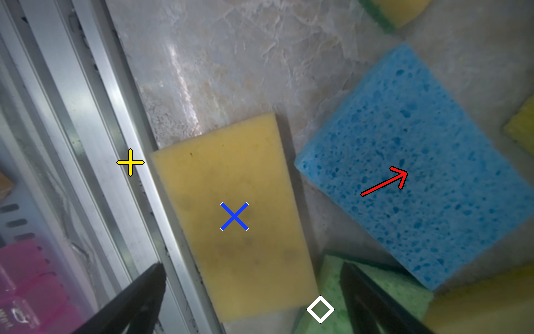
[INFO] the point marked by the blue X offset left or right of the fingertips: left by 1.4 cm
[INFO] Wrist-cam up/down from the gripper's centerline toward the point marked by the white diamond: down
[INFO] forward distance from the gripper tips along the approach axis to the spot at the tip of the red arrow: 3.4 cm
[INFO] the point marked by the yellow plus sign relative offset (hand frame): left by 8.5 cm, up by 3.5 cm, forward by 5.1 cm
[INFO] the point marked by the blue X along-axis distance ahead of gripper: 2.8 cm
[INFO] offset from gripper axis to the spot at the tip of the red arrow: right by 8.7 cm, up by 3.6 cm
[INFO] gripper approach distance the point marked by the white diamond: 1.3 cm
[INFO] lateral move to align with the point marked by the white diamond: right by 4.5 cm
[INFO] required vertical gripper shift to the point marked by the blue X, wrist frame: up by 1.1 cm
